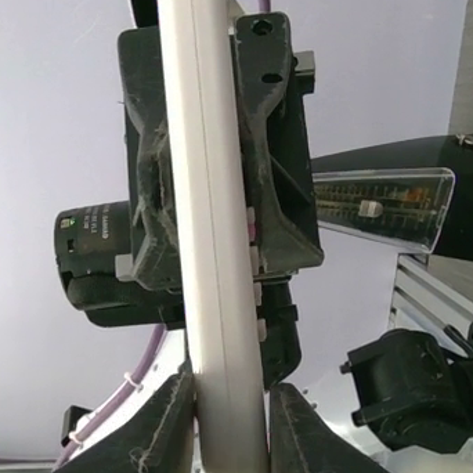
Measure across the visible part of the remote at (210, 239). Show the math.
Actual span ≈ 1.6 cm
Edge pixels: (179, 242), (248, 236)
Span in pixels = √((248 - 179)² + (242 - 236)²) = 69 px
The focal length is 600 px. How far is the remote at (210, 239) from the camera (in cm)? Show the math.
Depth = focal length × actual span / span in pixels = 600 × 1.6 / 69 = 13.9 cm
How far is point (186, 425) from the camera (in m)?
0.13
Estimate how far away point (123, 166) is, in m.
0.69
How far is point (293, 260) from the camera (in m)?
0.21
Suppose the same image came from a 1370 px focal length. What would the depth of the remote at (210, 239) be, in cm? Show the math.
Depth = focal length × actual span / span in pixels = 1370 × 1.6 / 69 = 31.8 cm
